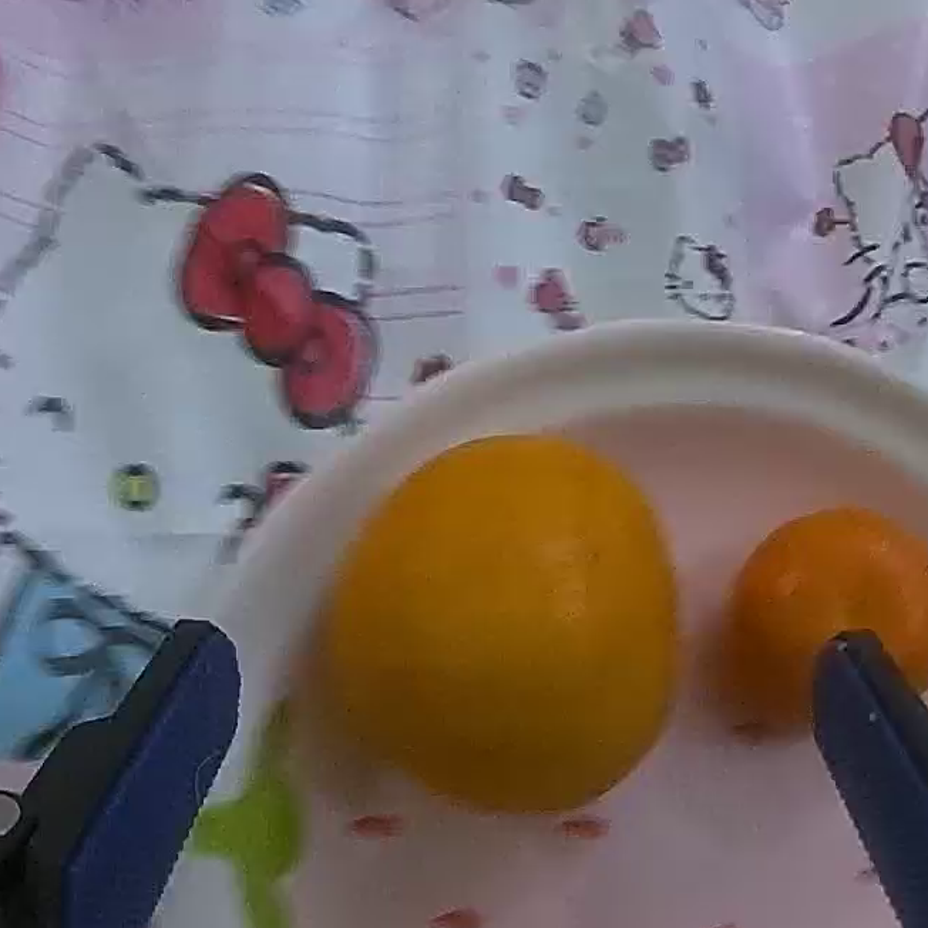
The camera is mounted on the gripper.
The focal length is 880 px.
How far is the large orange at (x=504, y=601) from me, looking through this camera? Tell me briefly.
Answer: Approximately 12.1 centimeters.
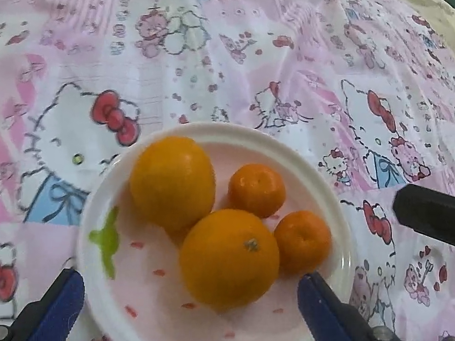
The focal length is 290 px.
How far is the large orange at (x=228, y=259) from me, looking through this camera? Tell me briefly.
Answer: Approximately 15.3 centimeters.
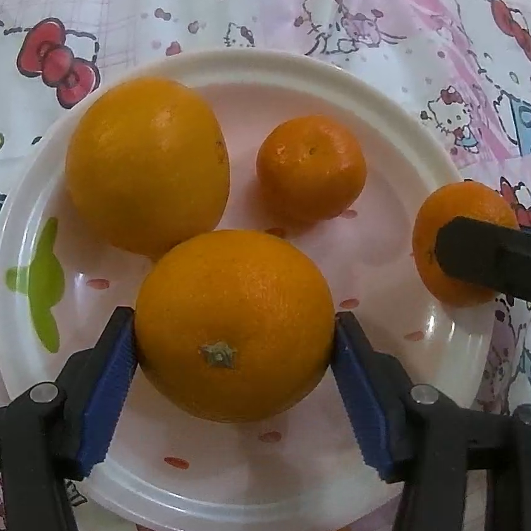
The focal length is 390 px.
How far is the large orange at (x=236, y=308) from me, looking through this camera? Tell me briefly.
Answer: Approximately 9.6 centimeters.
